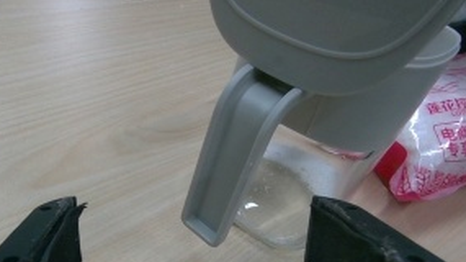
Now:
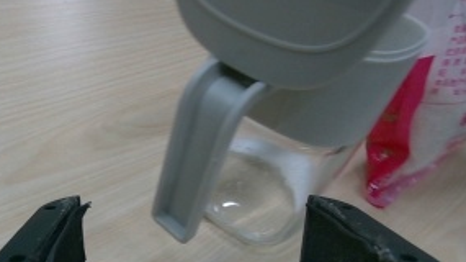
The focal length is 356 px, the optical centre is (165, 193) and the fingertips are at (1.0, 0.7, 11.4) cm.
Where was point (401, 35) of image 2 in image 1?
[438, 43]
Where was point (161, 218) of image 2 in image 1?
[190, 222]
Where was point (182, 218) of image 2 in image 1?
[213, 222]
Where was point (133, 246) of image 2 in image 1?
[161, 250]
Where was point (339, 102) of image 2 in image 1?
[373, 107]
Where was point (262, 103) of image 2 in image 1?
[296, 109]
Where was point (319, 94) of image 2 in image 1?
[354, 99]
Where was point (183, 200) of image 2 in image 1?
[215, 204]
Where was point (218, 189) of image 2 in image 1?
[247, 193]
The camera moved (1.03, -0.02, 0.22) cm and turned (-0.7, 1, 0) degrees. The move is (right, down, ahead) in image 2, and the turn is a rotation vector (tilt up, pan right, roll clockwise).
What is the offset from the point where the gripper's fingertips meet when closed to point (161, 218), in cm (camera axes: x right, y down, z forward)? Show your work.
Same point in image 1: (190, 222)
Lens distortion: small
Without the rotation = (190, 222) rotated by (0.7, -1, 0) degrees = (184, 218)
Disparity in x = 184 - 161 = 23 px
Pixels from centre = 184 - 165 = 19 px
Depth = (focal length * move right - pixels from centre * move ahead) / disparity = (356 * 1.03 - 19 * 0.22) / 23 = (366.68 - 4.18) / 23 = 362.5 / 23 = 15.8 cm
Right of the camera = (x - centre x) * depth / focal length = (161 - 165) * 15.8 / 356 = -0.2 cm
Down from the camera = (y - centre y) * depth / focal length = (218 - 193) * 15.8 / 356 = 1.1 cm
Offset = (right, down, depth) - fingertips = (-0.2, 1.1, 15.8) - (1.0, 0.7, 11.4) = (-1.2, 0.4, 4.4) cm
Would the fingertips close on that exact spot? no
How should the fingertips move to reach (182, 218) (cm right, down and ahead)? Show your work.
Same point in image 1: (213, 222)
Lens distortion: small
Without the rotation = (213, 222) rotated by (0.7, -1, 0) degrees = (207, 218)
Disparity in x = 207 - 182 = 25 px
Pixels from centre = 207 - 165 = 42 px
Depth = (focal length * move right - pixels from centre * move ahead) / disparity = (356 * 1.03 - 42 * 0.22) / 25 = (366.68 - 9.24) / 25 = 357.44 / 25 = 14.3 cm
Right of the camera = (x - centre x) * depth / focal length = (182 - 165) * 14.3 / 356 = 0.7 cm
Down from the camera = (y - centre y) * depth / focal length = (218 - 193) * 14.3 / 356 = 1.0 cm
Offset = (right, down, depth) - fingertips = (0.7, 1.0, 14.3) - (1.0, 0.7, 11.4) = (-0.3, 0.3, 2.9) cm
Would the fingertips close on that exact spot? no
